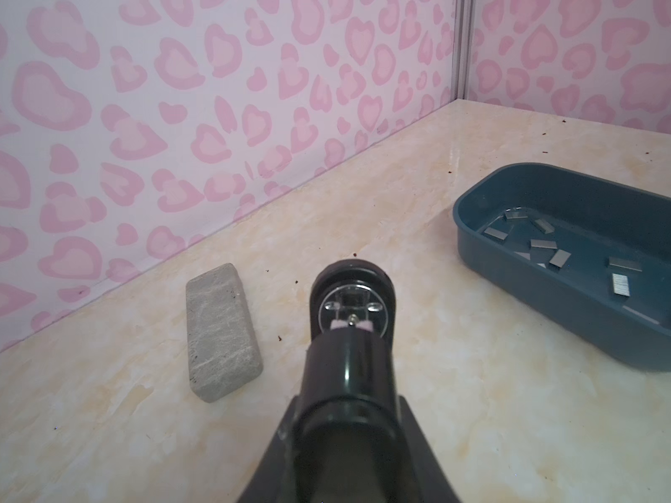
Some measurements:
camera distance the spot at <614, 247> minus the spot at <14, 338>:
-141 millimeters.
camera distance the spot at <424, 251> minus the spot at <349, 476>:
318 millimeters.
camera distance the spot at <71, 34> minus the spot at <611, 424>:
146 millimeters.
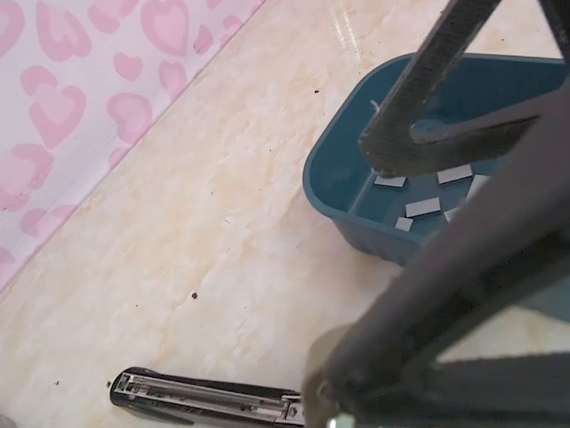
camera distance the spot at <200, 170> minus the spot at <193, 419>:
202 millimeters.
